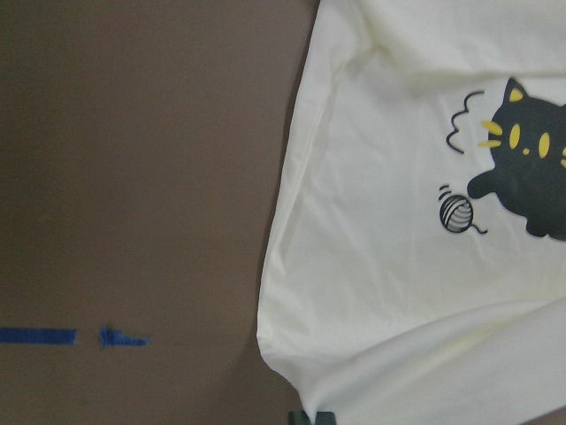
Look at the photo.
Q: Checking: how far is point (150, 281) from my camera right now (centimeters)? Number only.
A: 27.5
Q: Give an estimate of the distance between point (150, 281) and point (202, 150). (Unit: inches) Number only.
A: 3.7
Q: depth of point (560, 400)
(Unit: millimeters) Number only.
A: 274
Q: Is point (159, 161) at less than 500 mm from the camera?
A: yes
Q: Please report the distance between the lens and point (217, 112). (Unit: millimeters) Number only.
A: 276
